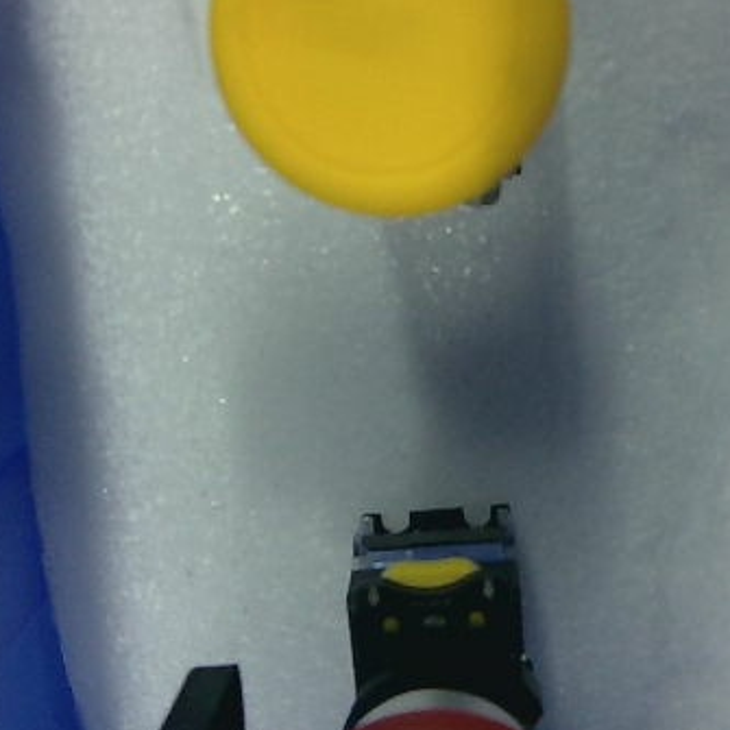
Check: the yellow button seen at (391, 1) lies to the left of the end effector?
Yes
